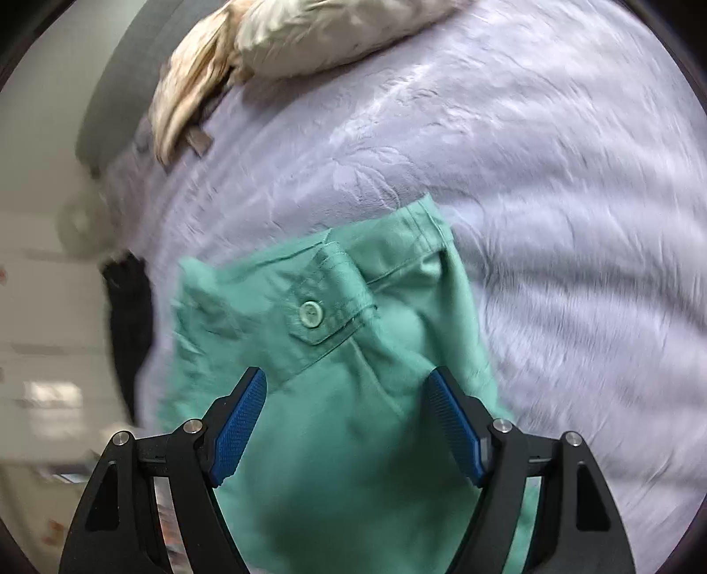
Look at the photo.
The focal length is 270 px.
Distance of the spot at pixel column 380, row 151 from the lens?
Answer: 16.0 cm.
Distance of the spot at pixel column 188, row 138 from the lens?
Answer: 40.1 cm.
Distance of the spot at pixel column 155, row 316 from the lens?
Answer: 43.9 cm.
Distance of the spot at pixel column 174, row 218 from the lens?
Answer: 40.1 cm.
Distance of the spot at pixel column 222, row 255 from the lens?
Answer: 25.7 cm.
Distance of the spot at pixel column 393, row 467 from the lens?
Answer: 13.3 cm.
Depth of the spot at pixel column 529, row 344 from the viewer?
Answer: 11.0 cm.
